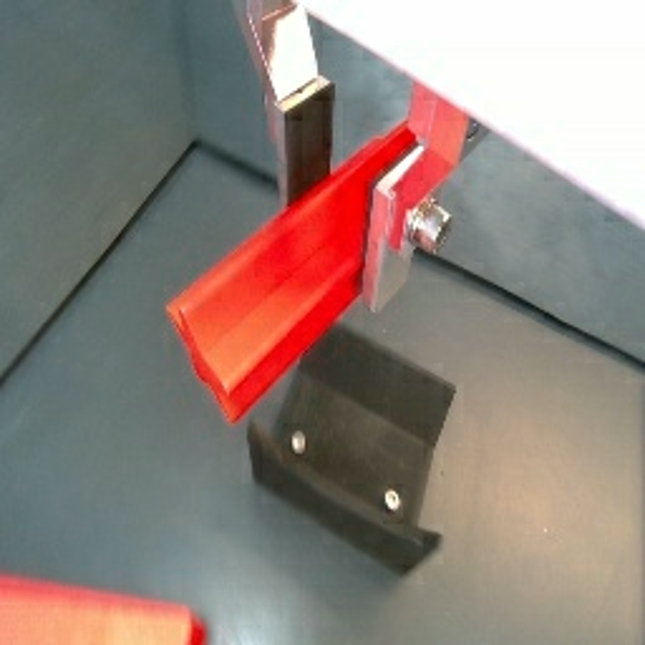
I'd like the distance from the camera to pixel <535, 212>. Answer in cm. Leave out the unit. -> 36.8
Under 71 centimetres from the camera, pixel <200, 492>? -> Yes
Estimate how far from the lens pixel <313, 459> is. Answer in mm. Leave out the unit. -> 298
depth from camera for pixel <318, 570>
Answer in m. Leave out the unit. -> 0.272
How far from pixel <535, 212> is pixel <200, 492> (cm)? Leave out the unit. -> 34.7
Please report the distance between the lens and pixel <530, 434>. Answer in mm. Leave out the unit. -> 326
